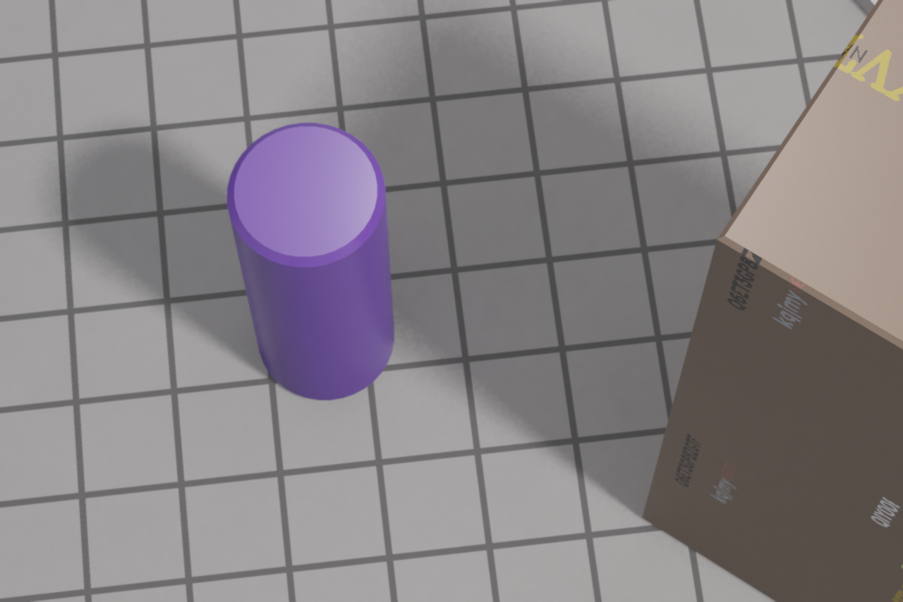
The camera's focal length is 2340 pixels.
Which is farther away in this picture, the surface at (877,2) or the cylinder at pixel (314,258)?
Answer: cylinder at pixel (314,258)
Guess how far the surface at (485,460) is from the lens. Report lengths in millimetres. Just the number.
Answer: 497
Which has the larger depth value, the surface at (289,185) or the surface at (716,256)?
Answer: surface at (289,185)
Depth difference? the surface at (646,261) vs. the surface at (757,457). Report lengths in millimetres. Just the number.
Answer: 93
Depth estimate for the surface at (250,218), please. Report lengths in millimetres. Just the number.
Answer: 433
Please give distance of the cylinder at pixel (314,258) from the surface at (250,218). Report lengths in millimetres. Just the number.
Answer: 15
